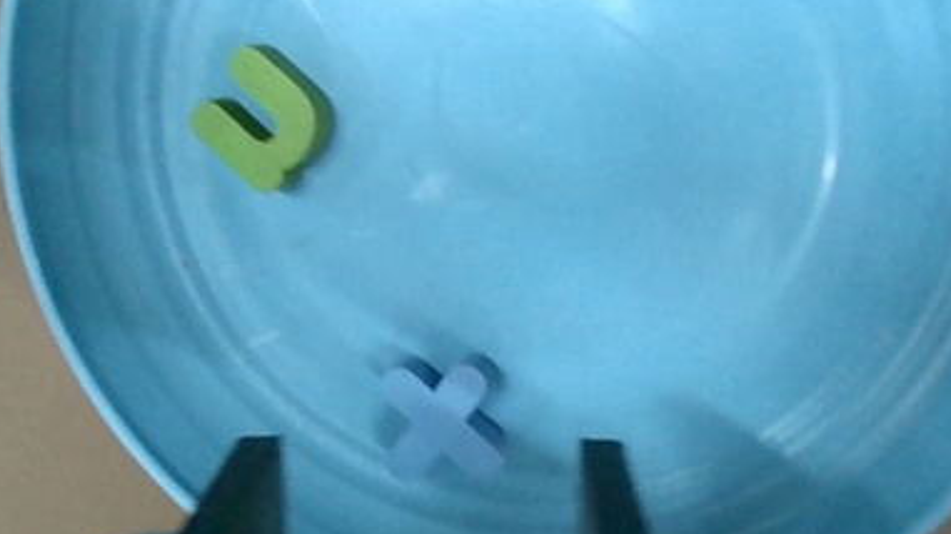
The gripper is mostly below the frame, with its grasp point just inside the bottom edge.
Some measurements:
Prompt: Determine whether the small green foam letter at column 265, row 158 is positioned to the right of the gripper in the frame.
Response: No

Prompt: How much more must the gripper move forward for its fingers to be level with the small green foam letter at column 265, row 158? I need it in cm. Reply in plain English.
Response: The along-axis distance from the fingertips to the small green foam letter at column 265, row 158 works out to 3.6 cm.

